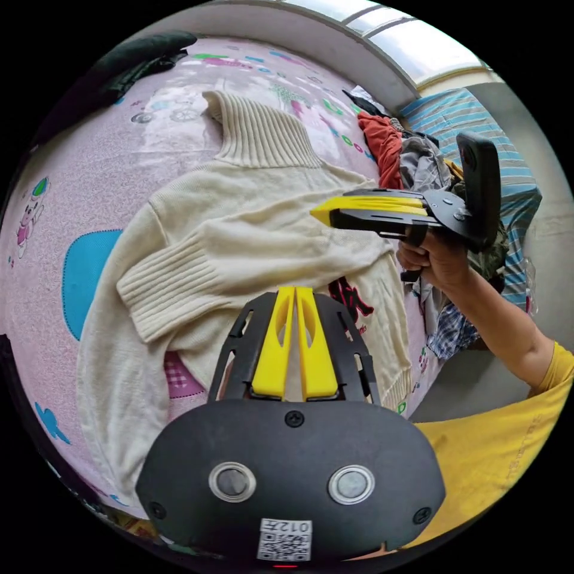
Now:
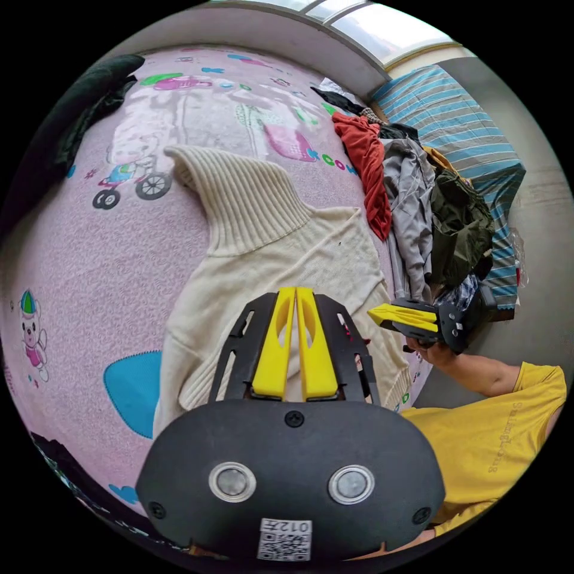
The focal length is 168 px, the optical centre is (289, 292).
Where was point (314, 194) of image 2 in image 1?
[329, 156]
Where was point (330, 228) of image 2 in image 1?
[339, 183]
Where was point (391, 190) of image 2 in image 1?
[407, 180]
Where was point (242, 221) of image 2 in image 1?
[253, 144]
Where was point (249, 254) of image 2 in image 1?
[253, 169]
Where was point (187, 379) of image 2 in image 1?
[140, 261]
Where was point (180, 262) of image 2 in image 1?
[186, 162]
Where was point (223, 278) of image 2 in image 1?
[221, 177]
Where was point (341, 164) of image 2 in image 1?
[360, 148]
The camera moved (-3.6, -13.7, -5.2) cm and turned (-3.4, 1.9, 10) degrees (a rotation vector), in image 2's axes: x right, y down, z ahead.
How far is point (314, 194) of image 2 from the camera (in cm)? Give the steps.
In image 1: (329, 156)
Lens distortion: too large to triangulate
Depth ≈ 37.7 cm
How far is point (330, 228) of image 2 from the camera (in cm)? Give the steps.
In image 1: (339, 183)
Lens distortion: too large to triangulate
Depth ≈ 37.4 cm
